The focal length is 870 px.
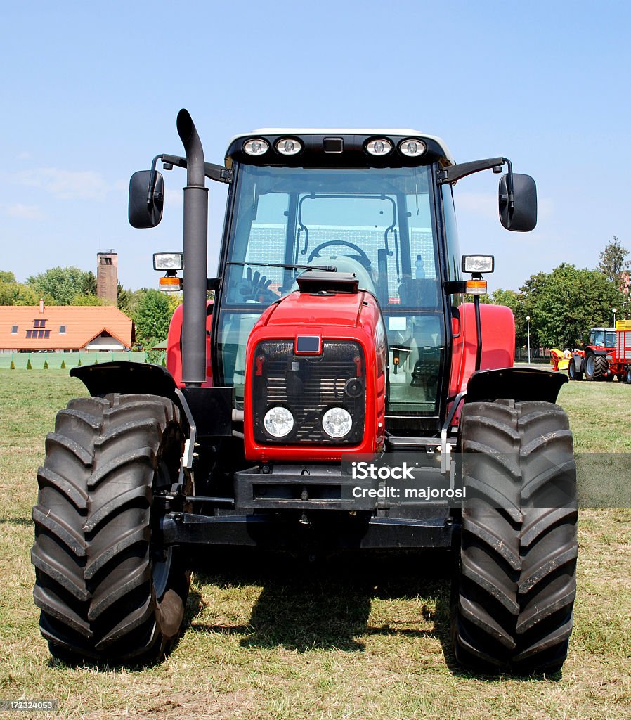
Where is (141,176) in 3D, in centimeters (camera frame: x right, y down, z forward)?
(-99, -104, 491)

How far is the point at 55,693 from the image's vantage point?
3.91 m

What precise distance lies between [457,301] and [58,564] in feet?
10.4

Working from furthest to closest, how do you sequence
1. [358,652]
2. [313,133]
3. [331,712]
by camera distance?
[313,133] → [358,652] → [331,712]

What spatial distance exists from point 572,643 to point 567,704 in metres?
0.83

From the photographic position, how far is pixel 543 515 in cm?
402

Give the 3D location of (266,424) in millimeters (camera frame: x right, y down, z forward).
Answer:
(-237, 312, 4195)

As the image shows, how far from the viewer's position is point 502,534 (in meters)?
3.99

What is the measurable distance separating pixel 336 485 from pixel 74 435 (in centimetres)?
130

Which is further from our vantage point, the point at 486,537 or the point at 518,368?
the point at 518,368

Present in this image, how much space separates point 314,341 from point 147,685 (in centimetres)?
179

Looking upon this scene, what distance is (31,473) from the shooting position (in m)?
10.2

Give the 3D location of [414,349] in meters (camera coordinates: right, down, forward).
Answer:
(0.62, -0.06, 5.43)

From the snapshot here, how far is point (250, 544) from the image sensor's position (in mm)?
4324

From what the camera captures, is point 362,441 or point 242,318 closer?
point 362,441

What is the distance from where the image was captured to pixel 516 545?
3.97 metres

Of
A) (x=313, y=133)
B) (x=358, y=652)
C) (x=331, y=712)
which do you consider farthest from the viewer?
(x=313, y=133)

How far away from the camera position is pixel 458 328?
18.7 feet

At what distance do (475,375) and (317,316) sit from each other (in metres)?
0.93

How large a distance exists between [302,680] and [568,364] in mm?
35524

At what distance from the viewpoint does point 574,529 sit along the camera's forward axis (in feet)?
13.4

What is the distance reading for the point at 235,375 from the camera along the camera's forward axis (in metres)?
5.50

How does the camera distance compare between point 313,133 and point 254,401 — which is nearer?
point 254,401
